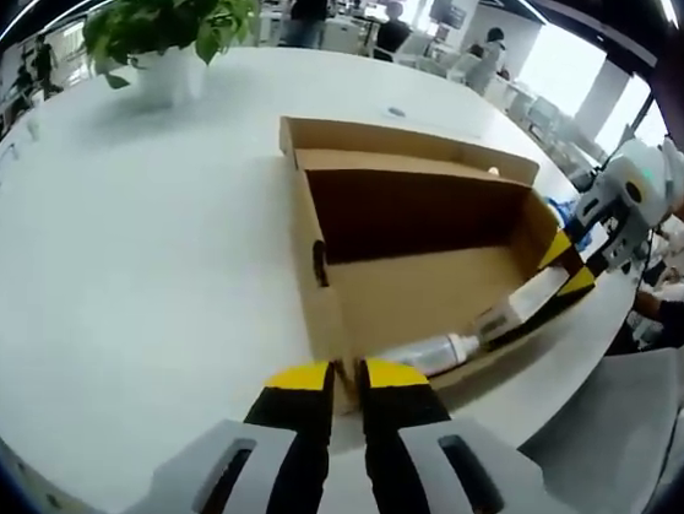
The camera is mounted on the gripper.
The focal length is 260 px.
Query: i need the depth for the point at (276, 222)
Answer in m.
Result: The point at (276, 222) sits about 0.254 meters away.
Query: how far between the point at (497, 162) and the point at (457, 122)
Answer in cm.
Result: I get 33.4 centimeters.
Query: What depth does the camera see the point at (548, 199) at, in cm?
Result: About 36.4 centimeters.
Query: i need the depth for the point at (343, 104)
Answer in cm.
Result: Approximately 45.5 centimeters.
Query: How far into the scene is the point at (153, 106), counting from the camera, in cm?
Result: That's 34.8 centimeters.
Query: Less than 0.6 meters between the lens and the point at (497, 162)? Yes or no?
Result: yes
